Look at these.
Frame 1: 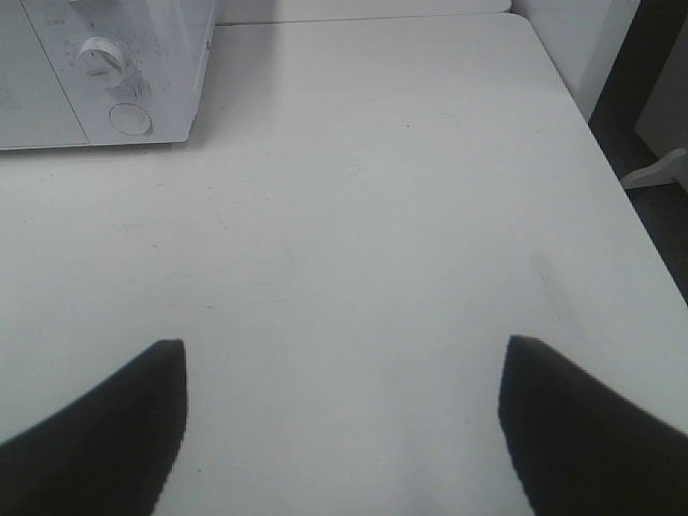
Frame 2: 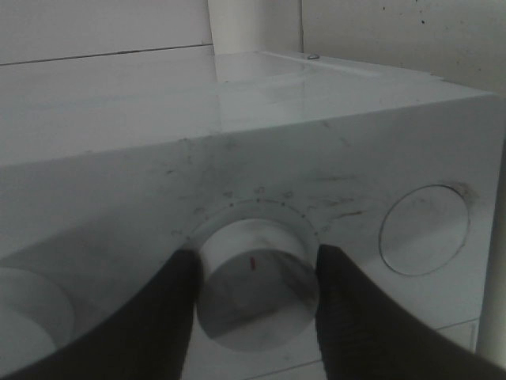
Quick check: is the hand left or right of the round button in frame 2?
left

